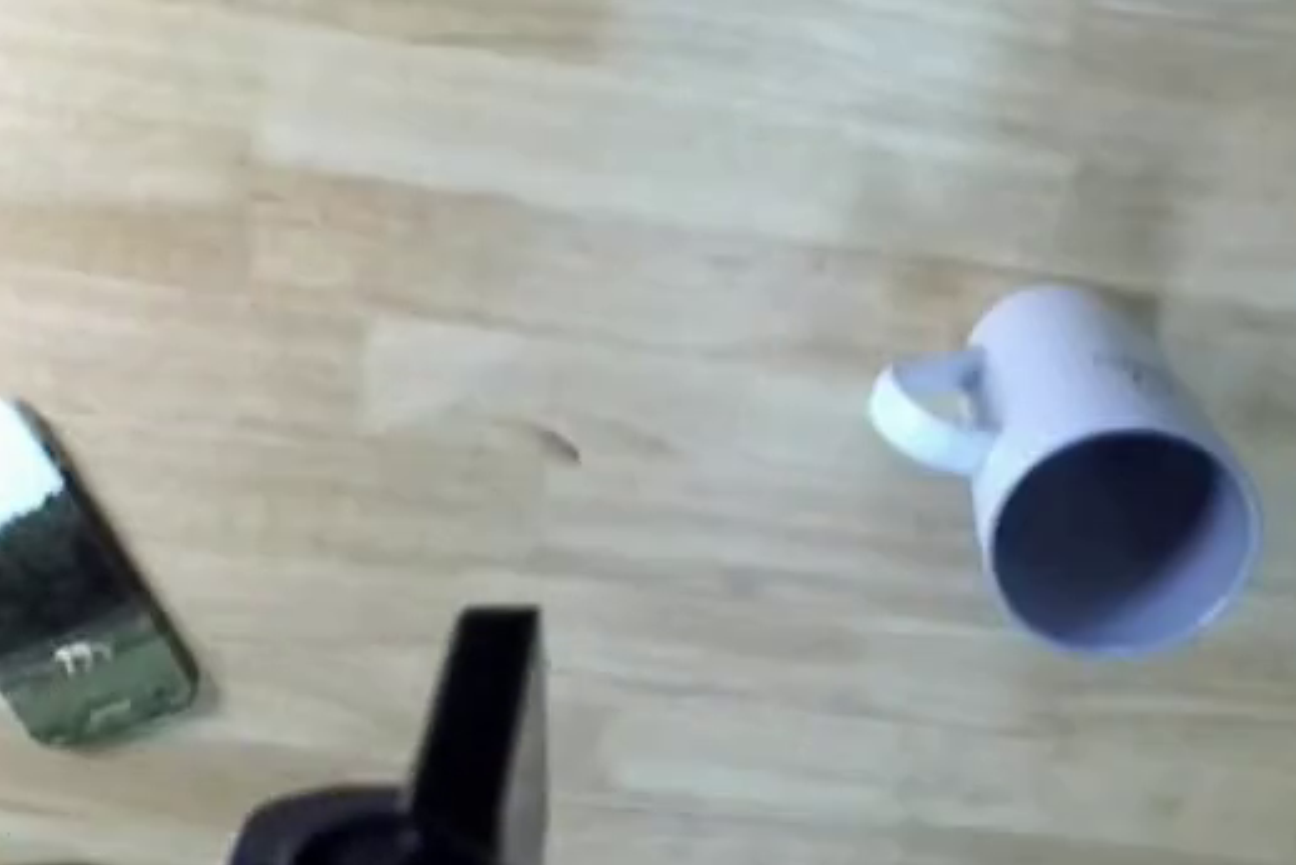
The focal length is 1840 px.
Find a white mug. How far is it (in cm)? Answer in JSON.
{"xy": [1084, 407], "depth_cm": 56.0}
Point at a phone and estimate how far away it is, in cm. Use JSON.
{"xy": [28, 570], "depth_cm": 70.7}
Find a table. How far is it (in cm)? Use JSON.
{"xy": [693, 126], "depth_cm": 62.9}
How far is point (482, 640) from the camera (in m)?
0.15
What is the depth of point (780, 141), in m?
0.63
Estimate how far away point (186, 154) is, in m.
0.63
